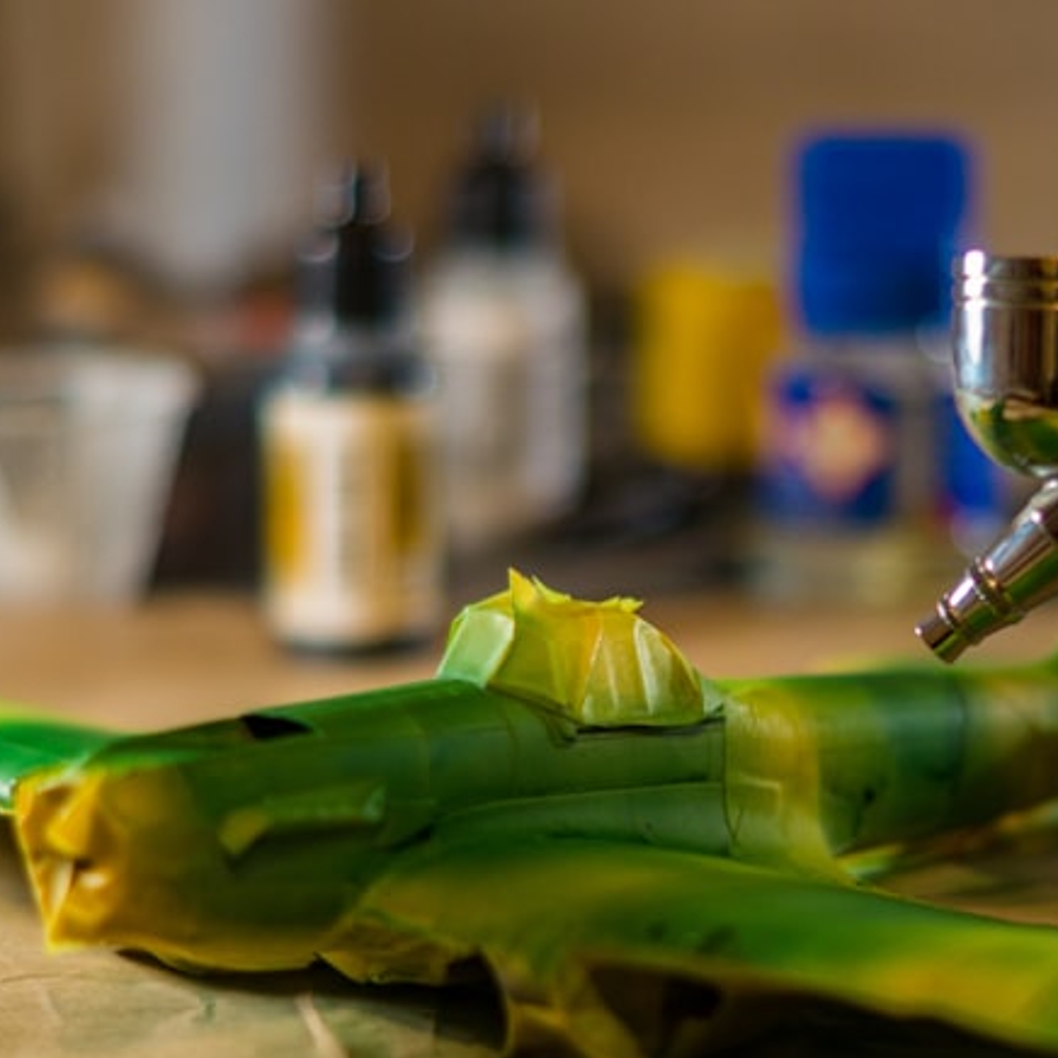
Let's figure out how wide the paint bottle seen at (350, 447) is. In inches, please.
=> 1.1 inches
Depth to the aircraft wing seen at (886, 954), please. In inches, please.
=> 15.5 inches
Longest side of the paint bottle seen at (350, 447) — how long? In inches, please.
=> 3.1 inches
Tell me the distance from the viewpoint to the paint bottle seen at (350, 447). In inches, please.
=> 24.9 inches
